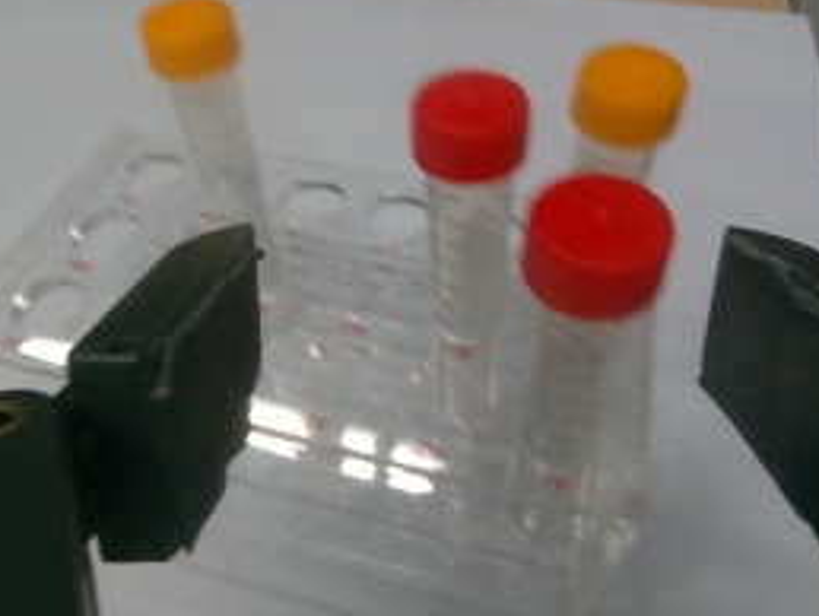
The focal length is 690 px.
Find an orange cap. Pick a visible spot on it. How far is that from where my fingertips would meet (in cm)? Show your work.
Where the fingertips would meet: at (468, 287), depth ≈ 11.2 cm
Orange cap: at (633, 77), depth ≈ 12.7 cm
Forward = object depth - fingertip depth = 12.7 - 11.2 = 1.5 cm
Right of the fingertips ≈ 3.2 cm
Down from the fingertips ≈ -3.8 cm
Straight-line distance = sqrt(forward^2 + right^2 + down^2) = sqrt(1.5^2 + 3.2^2 + (-3.8)^2) = 5.2 cm
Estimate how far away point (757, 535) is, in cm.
18.8
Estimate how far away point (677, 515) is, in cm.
19.3
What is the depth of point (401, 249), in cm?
17.7
